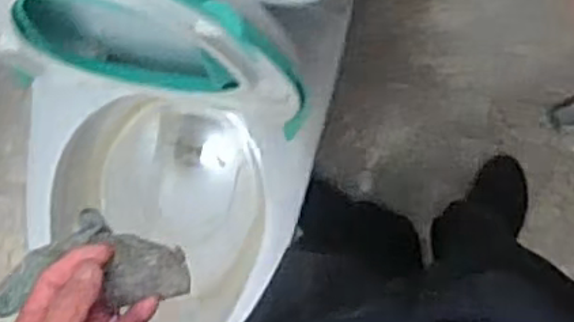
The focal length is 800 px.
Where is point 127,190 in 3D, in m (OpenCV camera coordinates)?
(-0.230, 0.042, 1.148)

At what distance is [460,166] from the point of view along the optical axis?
4.376 feet

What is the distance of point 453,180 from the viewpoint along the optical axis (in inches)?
52.70

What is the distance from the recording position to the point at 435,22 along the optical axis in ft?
4.309

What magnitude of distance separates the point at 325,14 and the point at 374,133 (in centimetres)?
43.9

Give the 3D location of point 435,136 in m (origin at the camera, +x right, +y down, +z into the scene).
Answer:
(0.247, -0.042, 1.341)

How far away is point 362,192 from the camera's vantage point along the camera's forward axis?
4.476ft

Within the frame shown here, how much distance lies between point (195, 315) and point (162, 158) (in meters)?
0.227

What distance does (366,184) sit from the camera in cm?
136.5

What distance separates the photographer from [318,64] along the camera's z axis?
0.981m

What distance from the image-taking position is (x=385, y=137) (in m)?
1.359

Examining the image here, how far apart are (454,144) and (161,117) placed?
49.7 centimetres

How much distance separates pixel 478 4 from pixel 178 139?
538mm

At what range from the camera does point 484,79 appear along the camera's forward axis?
131.5 centimetres

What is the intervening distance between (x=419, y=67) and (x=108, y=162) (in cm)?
53.9

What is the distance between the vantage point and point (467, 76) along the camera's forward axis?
1326mm

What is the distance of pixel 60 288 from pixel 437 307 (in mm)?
232

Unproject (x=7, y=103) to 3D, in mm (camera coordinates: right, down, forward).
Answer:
(-495, -101, 1391)
